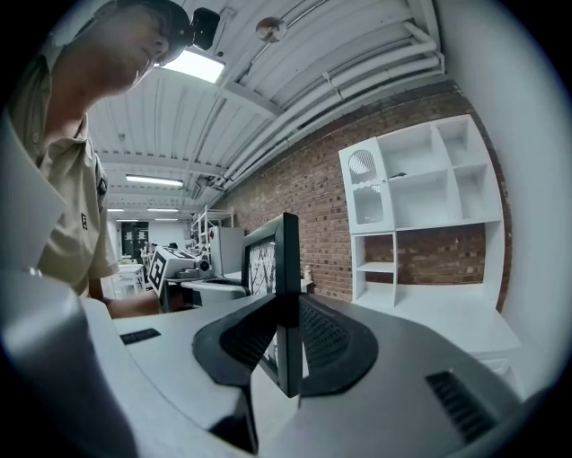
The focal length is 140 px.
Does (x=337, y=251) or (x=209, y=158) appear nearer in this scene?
(x=337, y=251)

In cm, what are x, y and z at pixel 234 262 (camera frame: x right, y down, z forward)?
(-94.9, 62.6, 239.2)

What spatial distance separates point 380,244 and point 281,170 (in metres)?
1.604

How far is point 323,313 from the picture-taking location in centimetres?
7.6

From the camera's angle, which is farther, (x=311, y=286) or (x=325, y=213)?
(x=311, y=286)

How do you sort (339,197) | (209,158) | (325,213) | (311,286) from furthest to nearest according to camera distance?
(209,158)
(311,286)
(325,213)
(339,197)

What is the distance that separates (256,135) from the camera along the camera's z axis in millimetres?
1912

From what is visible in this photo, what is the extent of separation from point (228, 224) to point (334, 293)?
286.3 centimetres

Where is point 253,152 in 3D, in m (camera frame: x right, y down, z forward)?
(-0.504, -1.192, 1.908)

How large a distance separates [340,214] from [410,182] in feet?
2.266

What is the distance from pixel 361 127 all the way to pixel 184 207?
5.095 meters

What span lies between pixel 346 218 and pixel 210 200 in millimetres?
4151

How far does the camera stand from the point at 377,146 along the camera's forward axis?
0.730 meters

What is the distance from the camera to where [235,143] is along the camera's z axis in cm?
205.5

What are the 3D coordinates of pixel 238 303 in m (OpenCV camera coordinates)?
(-0.033, 0.051, 0.085)

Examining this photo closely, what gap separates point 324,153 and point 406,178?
98.2 centimetres

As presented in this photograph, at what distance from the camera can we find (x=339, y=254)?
1.313m

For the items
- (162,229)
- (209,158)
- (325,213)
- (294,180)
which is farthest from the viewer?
(162,229)

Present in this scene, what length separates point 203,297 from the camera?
0.149 m

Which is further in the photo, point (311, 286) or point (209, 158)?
point (209, 158)

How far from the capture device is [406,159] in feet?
2.538

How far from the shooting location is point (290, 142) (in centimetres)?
172.2

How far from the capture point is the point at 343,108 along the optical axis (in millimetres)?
1051
